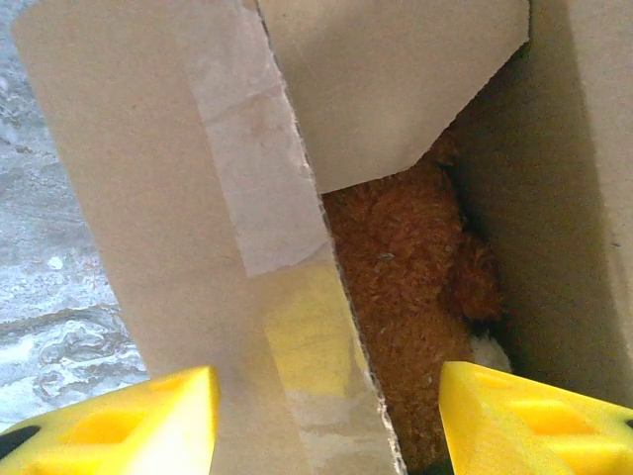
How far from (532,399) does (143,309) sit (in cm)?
9.4

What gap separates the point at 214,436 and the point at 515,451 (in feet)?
0.21

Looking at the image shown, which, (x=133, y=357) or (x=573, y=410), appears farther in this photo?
(x=133, y=357)

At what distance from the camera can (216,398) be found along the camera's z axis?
0.09 m

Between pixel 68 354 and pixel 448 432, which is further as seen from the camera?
pixel 68 354

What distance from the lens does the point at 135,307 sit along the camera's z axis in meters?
0.10

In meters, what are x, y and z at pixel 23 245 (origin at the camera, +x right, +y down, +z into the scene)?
(-0.218, 0.006, 0.280)

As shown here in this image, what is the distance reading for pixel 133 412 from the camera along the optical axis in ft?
0.23

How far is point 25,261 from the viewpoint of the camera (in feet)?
0.93

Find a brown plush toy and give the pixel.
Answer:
(415,287)

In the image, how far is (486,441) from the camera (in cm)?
6.7

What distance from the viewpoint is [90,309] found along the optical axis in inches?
11.28

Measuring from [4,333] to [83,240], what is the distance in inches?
4.00

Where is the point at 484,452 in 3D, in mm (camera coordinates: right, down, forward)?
(29, 38, 68)

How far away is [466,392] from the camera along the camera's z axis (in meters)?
0.07

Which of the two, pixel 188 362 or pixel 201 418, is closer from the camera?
pixel 201 418

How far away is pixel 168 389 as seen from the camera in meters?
0.08

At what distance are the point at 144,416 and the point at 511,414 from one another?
0.06 metres
